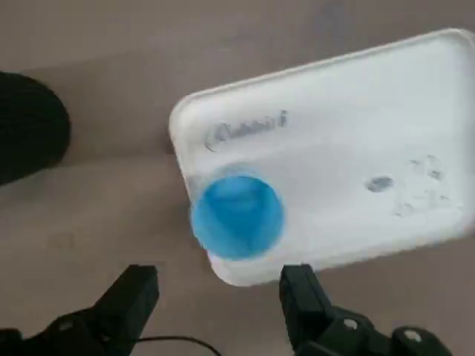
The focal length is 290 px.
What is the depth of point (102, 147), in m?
0.294
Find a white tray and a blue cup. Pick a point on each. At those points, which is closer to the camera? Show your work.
White tray: pixel (350, 126), depth ≈ 29.6 cm
Blue cup: pixel (238, 211), depth ≈ 24.9 cm
Comparison: 24.9 < 29.6
Closer: blue cup
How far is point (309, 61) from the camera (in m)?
0.279
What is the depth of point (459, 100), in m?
0.293
